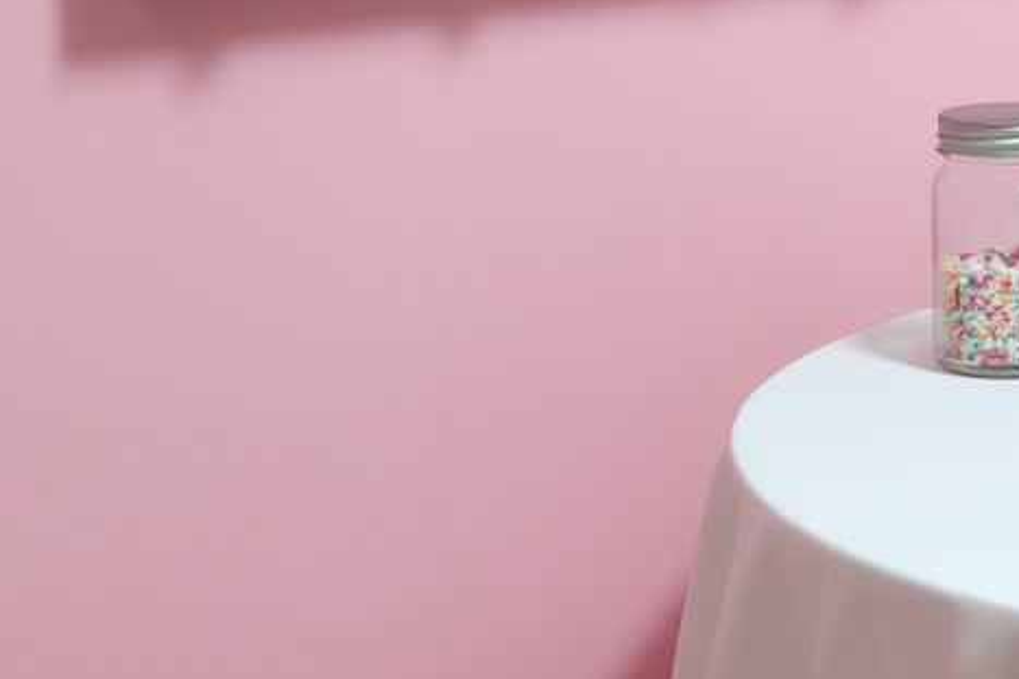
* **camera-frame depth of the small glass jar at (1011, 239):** 7 ft
